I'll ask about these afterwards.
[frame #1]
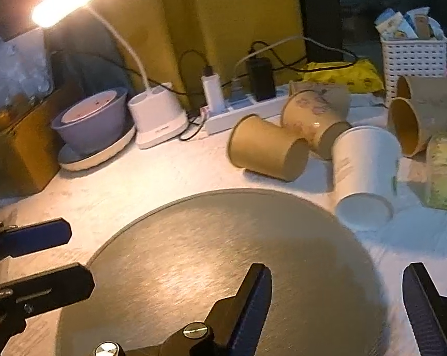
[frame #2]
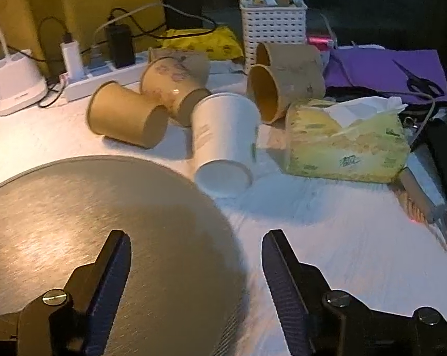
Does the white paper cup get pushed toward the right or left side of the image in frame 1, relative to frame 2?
Right.
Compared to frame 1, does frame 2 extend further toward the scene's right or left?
Right.
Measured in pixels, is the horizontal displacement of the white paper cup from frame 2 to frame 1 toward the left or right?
Right.
